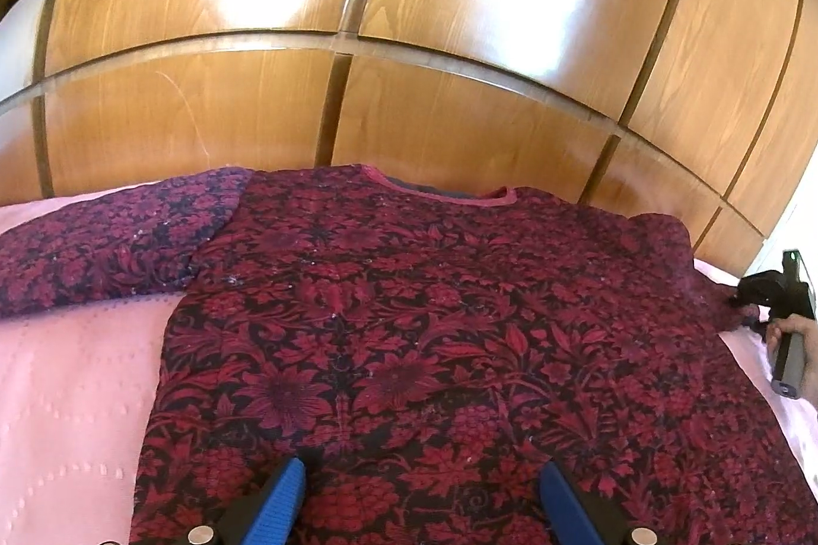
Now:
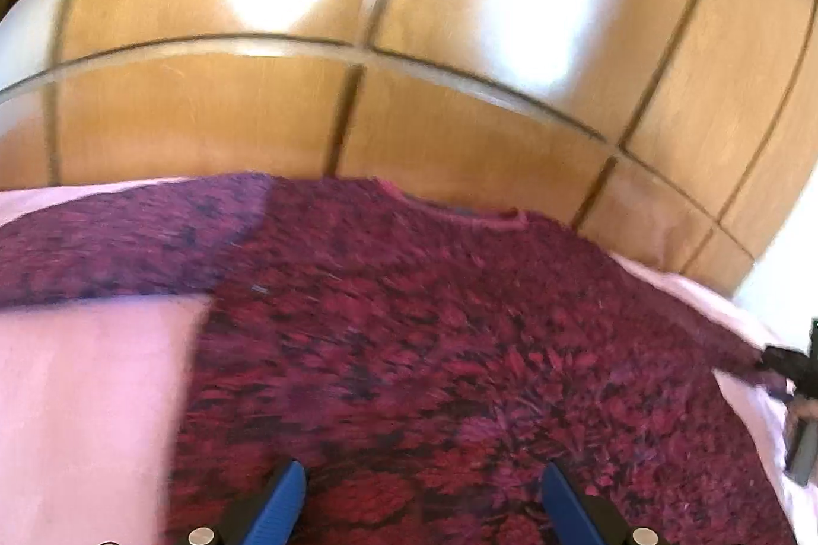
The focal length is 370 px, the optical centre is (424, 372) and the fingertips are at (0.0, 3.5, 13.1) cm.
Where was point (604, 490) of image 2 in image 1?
[624, 480]
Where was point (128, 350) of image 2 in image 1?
[101, 353]
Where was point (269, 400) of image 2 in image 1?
[245, 399]
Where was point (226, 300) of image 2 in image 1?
[200, 293]
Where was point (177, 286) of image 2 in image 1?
[149, 285]
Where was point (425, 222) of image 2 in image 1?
[412, 204]
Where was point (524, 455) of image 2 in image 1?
[529, 447]
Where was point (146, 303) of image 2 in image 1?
[121, 306]
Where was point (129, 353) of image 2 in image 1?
[102, 356]
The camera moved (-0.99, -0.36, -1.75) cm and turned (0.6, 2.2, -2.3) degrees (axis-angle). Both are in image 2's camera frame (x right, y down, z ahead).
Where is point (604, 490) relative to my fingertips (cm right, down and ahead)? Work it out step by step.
Match in image 1: (624, 480)
Lens distortion: too large to triangulate
Depth by eye: about 14.5 cm
Right of the camera: about 8.0 cm
Down from the camera: about 5.3 cm
Offset = (right, down, depth) - fingertips = (8.0, 5.3, 14.5) - (0.0, 3.5, 13.1) = (8.0, 1.8, 1.4) cm
Between the fingers? no
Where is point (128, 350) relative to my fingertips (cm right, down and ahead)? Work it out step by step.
Match in image 1: (101, 353)
Lens distortion: too large to triangulate
Depth by eye: about 13.7 cm
Right of the camera: about -14.5 cm
Down from the camera: about -1.1 cm
Offset = (right, down, depth) - fingertips = (-14.5, -1.1, 13.7) - (0.0, 3.5, 13.1) = (-14.5, -4.6, 0.6) cm
Between the fingers? no
